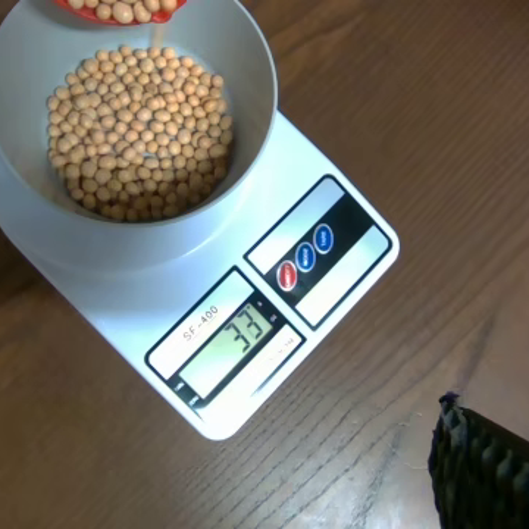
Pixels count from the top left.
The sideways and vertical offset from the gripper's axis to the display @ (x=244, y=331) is 1.7 cm to the right and 6.8 cm down.
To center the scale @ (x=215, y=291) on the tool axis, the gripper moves 0.1 cm to the right and 4.9 cm down.
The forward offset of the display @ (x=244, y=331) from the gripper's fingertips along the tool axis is 13.7 cm.
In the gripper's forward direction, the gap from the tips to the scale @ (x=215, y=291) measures 14.6 cm.
